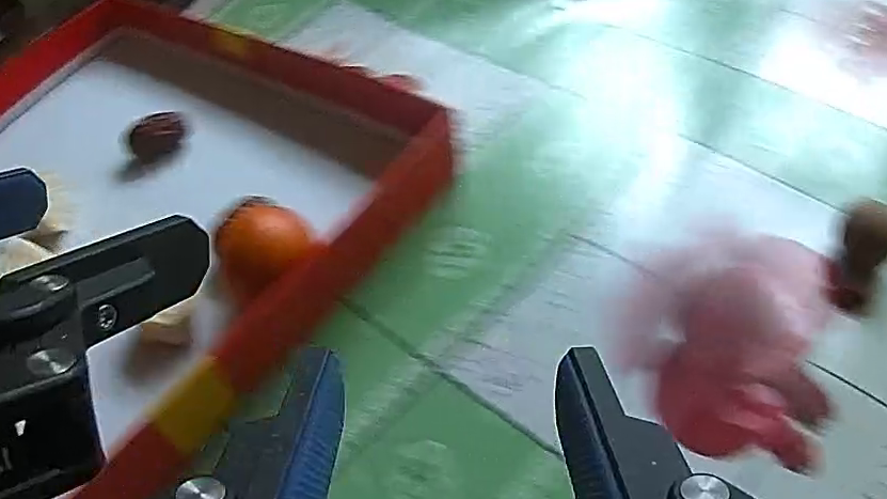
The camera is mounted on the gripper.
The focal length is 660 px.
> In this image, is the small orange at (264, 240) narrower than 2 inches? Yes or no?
Yes.
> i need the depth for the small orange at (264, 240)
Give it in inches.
Around 7.7 inches.
